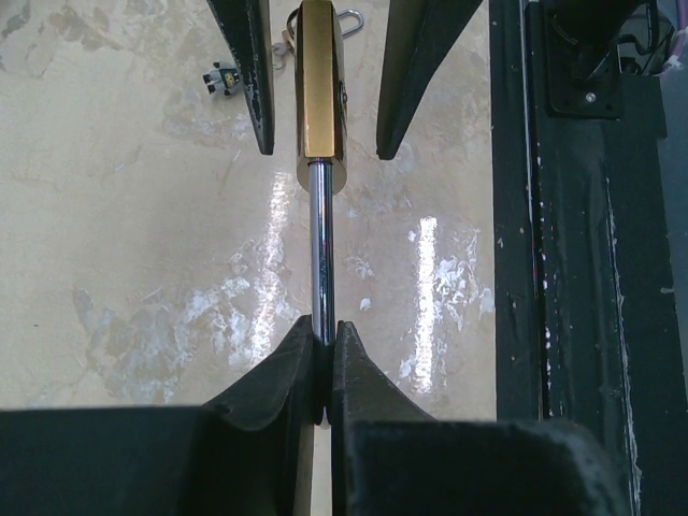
please estimate depth for point <84, 234>

It's roughly 33.7 cm from the lens.

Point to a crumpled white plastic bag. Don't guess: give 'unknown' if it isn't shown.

unknown

depth from camera for the brass padlock
Don't guess: give 'unknown' if it isn't shown.

It's 11.6 cm away.

Determine whether point <449, 269> is positioned at a distance of less than 54 cm from the camera. Answer yes or no.

Yes.

